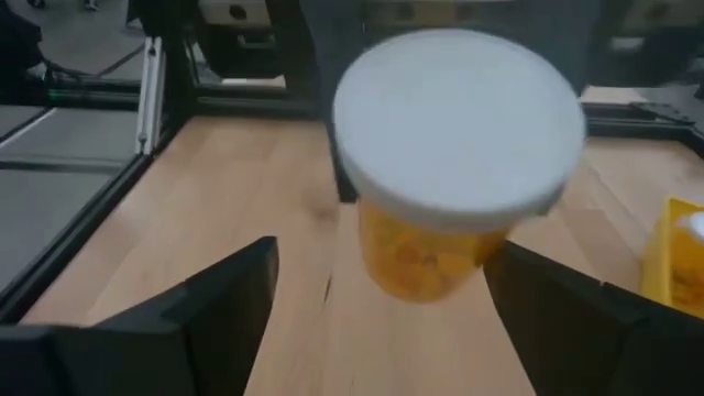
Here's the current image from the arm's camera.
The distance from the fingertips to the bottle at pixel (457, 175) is 5.8 centimeters.
